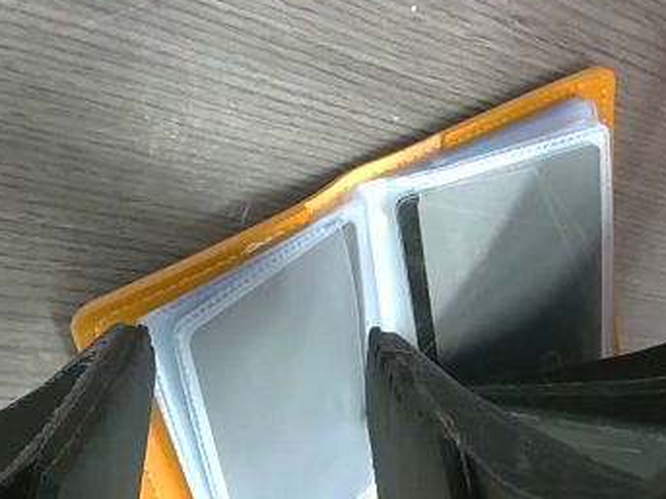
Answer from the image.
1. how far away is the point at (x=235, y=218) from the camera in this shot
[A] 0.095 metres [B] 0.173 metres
B
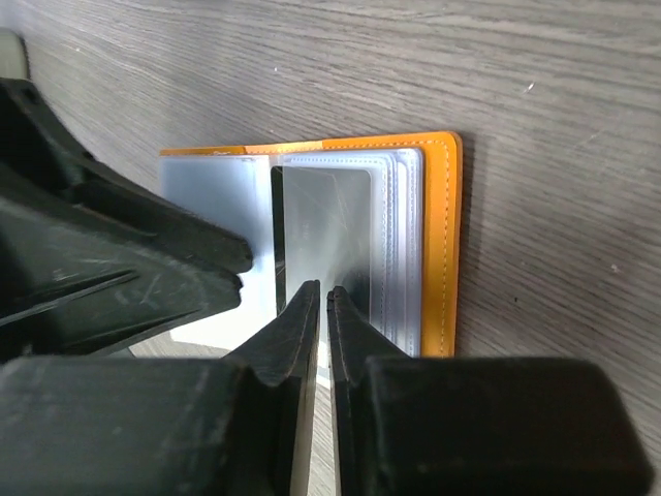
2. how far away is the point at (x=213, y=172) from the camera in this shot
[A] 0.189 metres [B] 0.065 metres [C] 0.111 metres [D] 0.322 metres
A
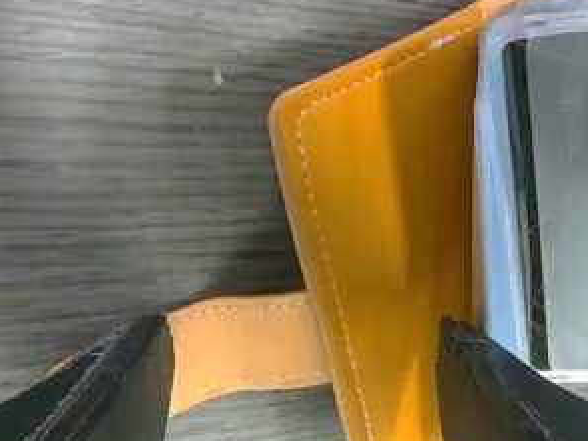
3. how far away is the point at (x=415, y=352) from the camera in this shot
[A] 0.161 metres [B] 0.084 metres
A
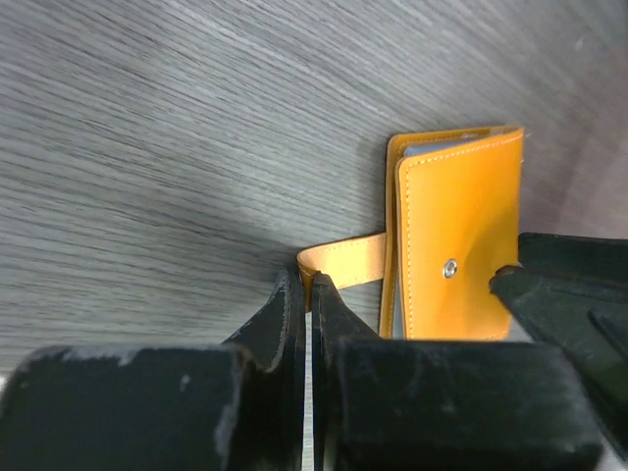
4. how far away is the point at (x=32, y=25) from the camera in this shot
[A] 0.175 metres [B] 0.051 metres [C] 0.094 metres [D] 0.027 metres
C
